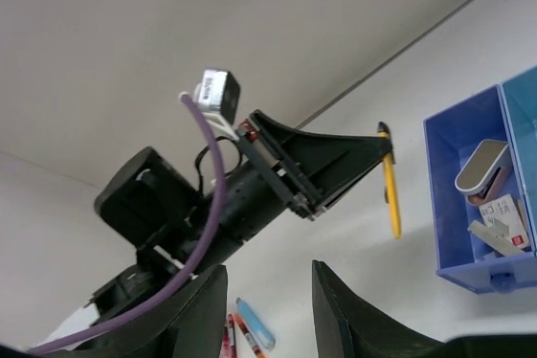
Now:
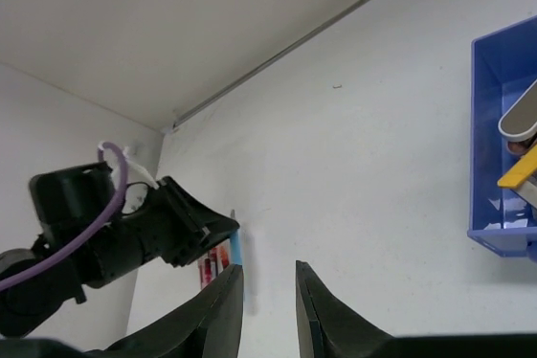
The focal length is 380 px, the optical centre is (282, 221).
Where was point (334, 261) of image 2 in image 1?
hidden
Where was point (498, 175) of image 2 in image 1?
[465, 225]
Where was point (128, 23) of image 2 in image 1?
[150, 126]
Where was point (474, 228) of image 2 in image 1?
[442, 267]
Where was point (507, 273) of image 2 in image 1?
[484, 308]
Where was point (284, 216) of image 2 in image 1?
[291, 280]
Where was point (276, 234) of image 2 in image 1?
[284, 296]
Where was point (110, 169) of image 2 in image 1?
moved
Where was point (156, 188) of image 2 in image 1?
moved
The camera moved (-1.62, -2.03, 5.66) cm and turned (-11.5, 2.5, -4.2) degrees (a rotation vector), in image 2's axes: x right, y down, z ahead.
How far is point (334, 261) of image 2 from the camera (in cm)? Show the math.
In image 1: hidden, so can't triangulate
Depth: about 43.2 cm
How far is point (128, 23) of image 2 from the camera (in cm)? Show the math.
In image 1: (150, 126)
Lens distortion: small
Without the rotation = (150, 126) rotated by (11.5, -2.5, 4.2) degrees = (131, 26)
Parallax in x = 131 - 128 = 3 px, too small to triangulate
Depth: about 63.1 cm
